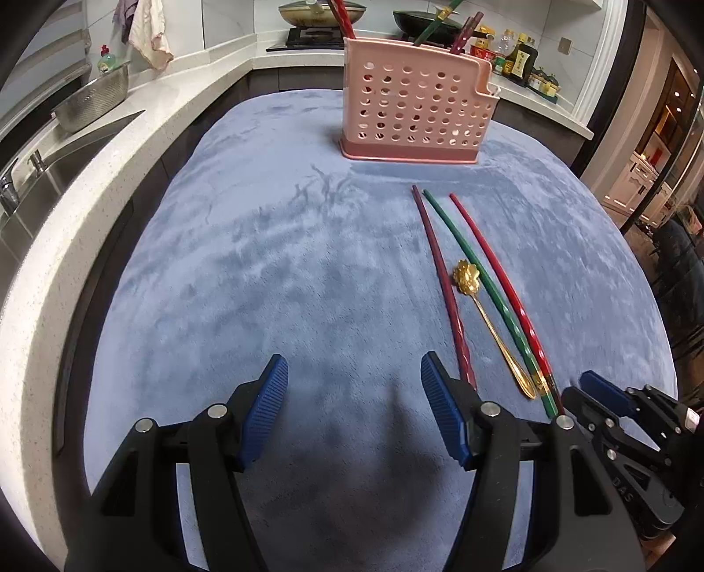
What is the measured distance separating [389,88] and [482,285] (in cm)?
21.2

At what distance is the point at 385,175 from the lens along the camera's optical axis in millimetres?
273

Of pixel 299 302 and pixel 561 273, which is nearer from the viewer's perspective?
pixel 299 302

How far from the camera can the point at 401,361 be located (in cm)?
16.4

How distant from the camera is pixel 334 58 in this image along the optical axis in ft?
1.825

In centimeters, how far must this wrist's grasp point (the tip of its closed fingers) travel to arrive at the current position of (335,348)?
3.6

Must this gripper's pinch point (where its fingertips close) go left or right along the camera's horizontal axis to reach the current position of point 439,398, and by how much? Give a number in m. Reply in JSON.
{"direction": "right", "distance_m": 0.033}

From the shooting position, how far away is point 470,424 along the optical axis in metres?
0.069

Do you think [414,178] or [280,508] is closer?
[280,508]

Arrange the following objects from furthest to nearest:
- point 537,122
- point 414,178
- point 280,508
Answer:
point 537,122
point 414,178
point 280,508

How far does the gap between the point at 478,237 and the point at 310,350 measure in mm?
180

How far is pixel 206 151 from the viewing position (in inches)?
11.62

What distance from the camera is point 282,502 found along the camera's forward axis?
0.366 feet

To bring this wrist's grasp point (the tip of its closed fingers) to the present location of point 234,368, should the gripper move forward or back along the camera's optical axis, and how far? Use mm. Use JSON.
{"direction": "forward", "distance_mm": 19}

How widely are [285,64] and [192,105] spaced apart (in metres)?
0.409

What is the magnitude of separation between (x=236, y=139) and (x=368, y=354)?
33.1cm

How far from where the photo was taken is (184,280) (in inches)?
7.07

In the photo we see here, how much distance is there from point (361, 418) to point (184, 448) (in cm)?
10.5

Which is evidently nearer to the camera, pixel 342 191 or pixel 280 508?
pixel 280 508

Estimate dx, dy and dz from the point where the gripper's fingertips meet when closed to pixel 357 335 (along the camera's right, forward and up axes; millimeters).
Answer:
(4, 40, 3)

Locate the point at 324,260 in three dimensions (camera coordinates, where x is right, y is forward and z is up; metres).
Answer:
(-0.020, 0.201, 0.019)

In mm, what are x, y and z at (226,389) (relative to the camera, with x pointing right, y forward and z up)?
(-76, 142, -62)

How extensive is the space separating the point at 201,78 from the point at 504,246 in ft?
2.175

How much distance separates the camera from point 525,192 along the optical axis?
0.934 feet

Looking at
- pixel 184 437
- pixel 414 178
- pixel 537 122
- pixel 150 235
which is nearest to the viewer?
pixel 184 437

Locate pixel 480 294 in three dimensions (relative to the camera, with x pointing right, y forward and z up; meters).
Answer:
(0.102, 0.198, -0.007)

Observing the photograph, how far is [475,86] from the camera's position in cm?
21.6
